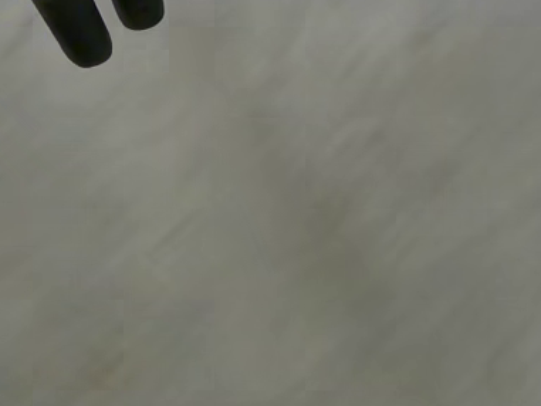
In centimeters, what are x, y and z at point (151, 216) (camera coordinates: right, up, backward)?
(-13.1, -1.5, -62.8)

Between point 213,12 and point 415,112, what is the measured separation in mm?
291

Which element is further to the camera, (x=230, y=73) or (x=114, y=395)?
(x=230, y=73)

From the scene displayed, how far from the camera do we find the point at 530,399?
660mm

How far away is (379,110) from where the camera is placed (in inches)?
28.22

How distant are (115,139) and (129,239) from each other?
0.379 feet

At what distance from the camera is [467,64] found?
76.1 cm

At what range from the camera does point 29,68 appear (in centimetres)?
64.2

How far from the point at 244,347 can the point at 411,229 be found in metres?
0.248

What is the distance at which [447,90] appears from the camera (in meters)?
0.745

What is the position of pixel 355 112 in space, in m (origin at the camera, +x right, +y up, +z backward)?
(0.110, 0.116, -0.709)

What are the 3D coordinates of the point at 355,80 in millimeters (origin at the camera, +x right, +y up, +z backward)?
(112, 161, -720)

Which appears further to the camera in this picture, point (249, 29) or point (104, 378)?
point (249, 29)

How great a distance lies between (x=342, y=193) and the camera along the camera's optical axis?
26.71 inches

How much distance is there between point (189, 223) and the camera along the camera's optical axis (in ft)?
2.082

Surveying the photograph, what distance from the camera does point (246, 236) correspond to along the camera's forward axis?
64.3cm

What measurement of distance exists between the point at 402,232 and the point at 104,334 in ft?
1.183

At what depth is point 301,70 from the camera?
0.709m

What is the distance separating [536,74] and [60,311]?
2.290ft

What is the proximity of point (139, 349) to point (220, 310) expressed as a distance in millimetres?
93
